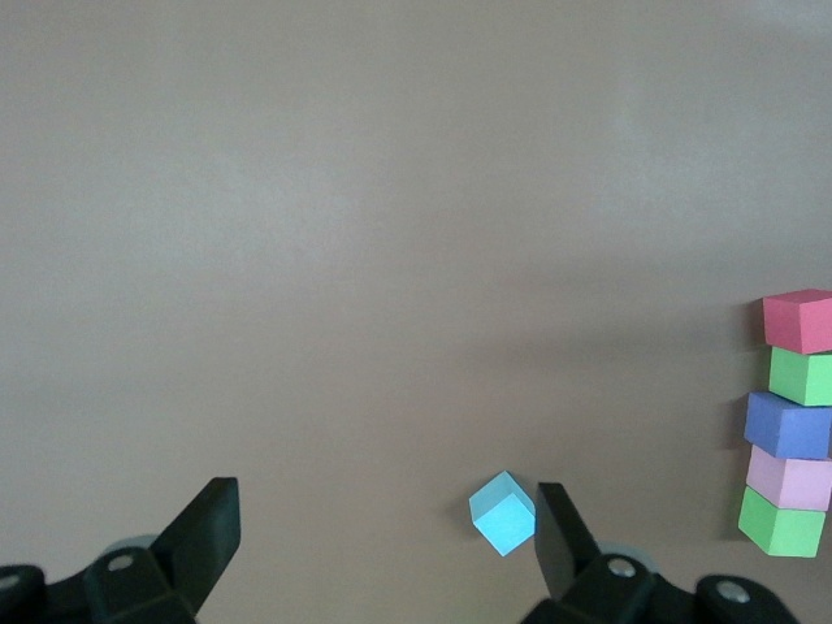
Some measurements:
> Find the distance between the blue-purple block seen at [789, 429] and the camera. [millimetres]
577 millimetres.
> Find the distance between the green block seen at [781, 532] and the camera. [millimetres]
600 millimetres.
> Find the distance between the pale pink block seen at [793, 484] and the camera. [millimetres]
586 millimetres.
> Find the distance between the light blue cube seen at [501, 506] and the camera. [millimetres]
598 millimetres.
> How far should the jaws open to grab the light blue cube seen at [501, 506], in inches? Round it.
I'd say 3 inches.
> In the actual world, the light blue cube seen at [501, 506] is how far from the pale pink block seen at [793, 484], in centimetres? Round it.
About 34 centimetres apart.
